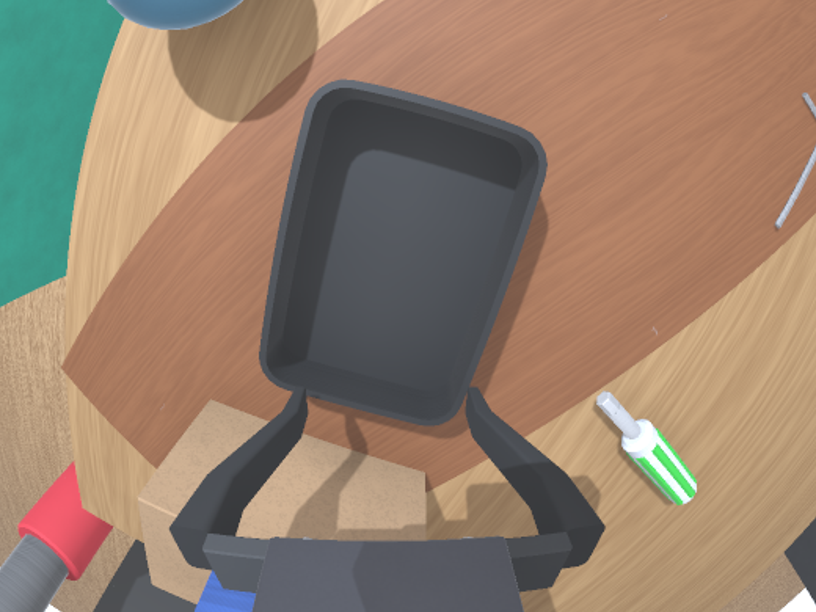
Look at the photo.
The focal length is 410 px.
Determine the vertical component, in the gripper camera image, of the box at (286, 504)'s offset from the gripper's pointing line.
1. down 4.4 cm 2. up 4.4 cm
1
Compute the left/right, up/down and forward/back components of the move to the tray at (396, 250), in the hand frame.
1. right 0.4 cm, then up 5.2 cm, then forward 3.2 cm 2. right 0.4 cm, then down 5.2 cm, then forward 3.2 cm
1
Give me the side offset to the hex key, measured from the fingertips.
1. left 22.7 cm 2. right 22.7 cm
2
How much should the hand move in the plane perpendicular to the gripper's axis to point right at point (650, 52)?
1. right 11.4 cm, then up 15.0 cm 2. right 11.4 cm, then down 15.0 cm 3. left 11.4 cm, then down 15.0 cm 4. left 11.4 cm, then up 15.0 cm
1
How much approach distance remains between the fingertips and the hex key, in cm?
1.7 cm
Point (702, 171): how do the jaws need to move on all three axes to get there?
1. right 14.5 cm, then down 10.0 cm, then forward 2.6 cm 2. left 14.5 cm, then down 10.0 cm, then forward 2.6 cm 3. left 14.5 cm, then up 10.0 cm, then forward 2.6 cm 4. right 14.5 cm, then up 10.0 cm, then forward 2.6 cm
4
